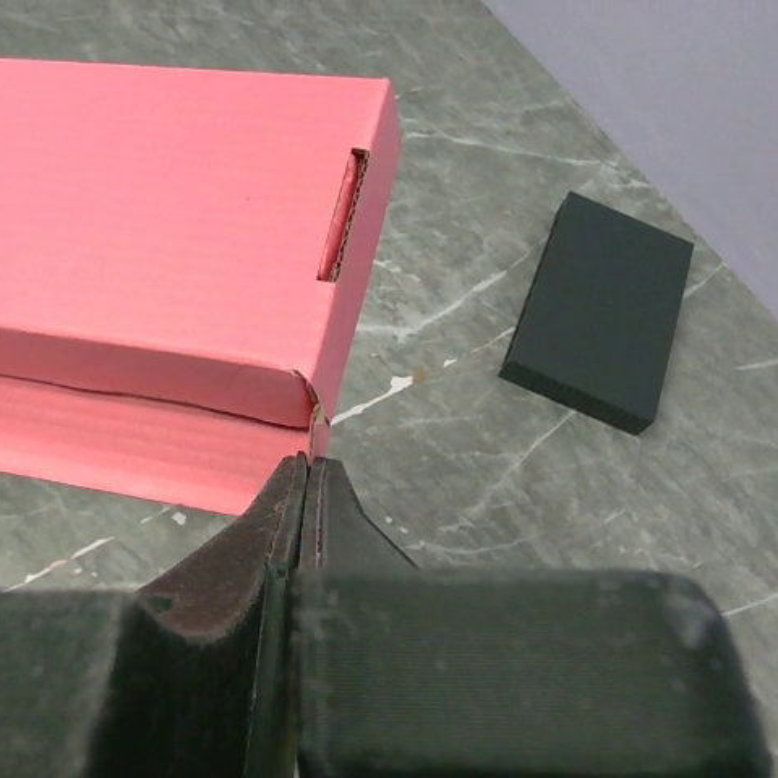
If the image were cropped to keep only x < width / 2, would the black box at pixel (587, 355) be cut out?
yes

Which side edge of the frame is the paper box at pixel (101, 320) closest to: left or right?
left

